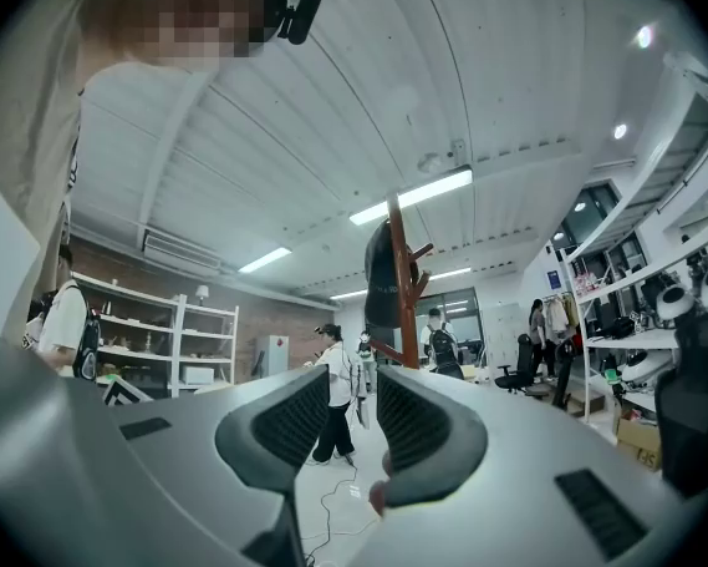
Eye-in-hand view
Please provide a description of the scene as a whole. The scene is a bright room with a white ceiling, strip lights and white shelving units along the sides. Several people are standing or walking about, some of them wearing backpacks. A gripper with two dark, ridged pads occupies the foreground, and a cable lies on the pale floor.
Quick check: how far is pixel (x=438, y=116) from the point at (x=407, y=289)? Tell me briefly. Straight line: 1.59 metres.
Determine whether pixel (x=422, y=234) is positioned at a distance of less than 1.1 metres from the camera. Return a boolean. false
Looking at this photo, what's the depth of pixel (x=205, y=315)? Tell me briefly. Looks like 3.13 metres.
Could you estimate how far the point at (x=407, y=289) is from the camera? Tell me briefly. Estimated at 0.38 metres.
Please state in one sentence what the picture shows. The picture is a wide-angle view of an indoor workspace with several people, shelving and a coat stand, seen past the two dark, textured jaws of a gripper.
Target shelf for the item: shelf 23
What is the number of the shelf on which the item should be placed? 23
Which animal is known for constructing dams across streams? The beaver
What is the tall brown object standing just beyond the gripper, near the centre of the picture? A wooden coat stand
